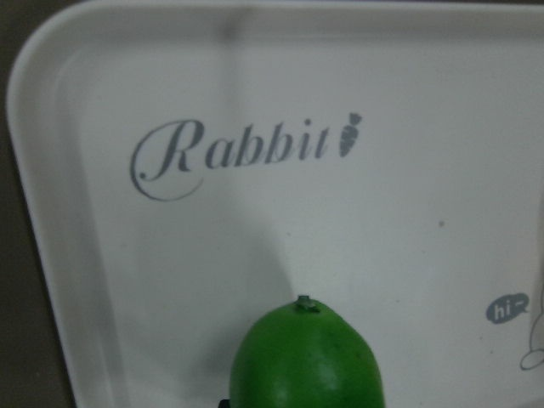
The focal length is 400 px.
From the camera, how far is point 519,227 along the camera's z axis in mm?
197

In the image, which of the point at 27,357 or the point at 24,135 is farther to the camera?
the point at 27,357

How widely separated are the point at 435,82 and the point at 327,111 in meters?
0.049

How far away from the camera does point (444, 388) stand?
0.209m

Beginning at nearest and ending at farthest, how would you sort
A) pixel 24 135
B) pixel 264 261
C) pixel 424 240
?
pixel 24 135
pixel 264 261
pixel 424 240

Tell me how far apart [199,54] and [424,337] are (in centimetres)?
16.5

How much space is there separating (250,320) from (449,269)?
99 mm

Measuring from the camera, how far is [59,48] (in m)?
0.115

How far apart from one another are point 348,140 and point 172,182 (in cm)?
7.0

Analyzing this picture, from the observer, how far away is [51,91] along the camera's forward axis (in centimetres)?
12.2

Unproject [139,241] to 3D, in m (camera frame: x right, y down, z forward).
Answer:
(-0.048, 0.013, 0.143)

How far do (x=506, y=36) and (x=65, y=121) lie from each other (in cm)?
17.5

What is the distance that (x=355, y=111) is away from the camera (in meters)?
0.155

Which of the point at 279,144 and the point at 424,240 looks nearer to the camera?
the point at 279,144

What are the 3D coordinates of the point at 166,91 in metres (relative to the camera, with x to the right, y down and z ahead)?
(-0.036, -0.039, 0.133)

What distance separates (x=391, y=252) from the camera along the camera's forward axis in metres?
0.177

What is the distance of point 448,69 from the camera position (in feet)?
0.535

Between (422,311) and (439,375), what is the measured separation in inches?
1.68

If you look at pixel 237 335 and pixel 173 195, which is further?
pixel 237 335

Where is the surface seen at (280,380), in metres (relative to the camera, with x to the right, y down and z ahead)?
(0.002, 0.051, 0.116)

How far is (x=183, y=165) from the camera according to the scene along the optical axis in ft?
0.462

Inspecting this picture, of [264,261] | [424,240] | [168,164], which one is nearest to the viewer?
[168,164]

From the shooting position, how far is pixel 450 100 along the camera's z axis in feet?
0.548
